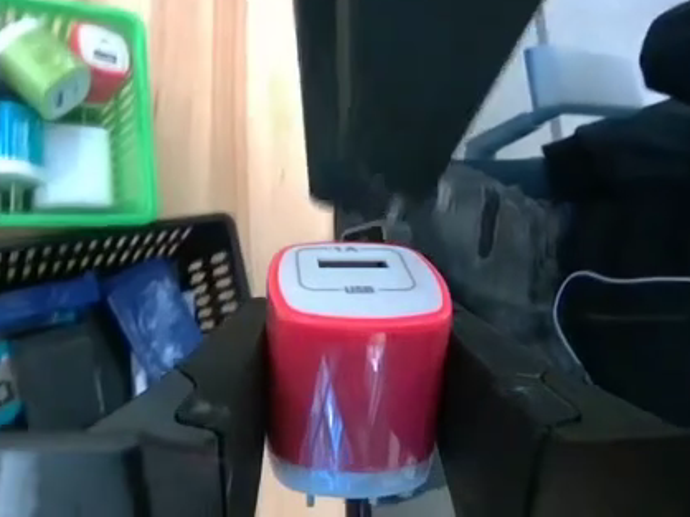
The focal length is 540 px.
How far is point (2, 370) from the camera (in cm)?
24.6
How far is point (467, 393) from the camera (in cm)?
7.9
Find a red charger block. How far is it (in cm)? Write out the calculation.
Location: (360, 308)
Endpoints: (271, 370), (443, 370)
Apparent size = 443 - 271 = 172 px
Actual size ≈ 2.6 cm
Depth = focal length · actual size / apparent size = 540 · 2.6 / 172 = 8.2 cm
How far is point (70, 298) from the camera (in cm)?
25.0
